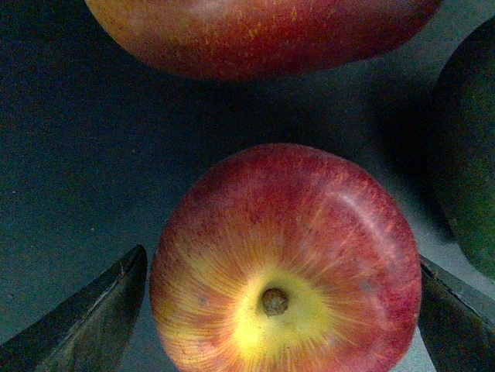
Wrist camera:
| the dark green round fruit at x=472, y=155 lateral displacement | right 5.5 cm |
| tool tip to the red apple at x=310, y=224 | 3.6 cm |
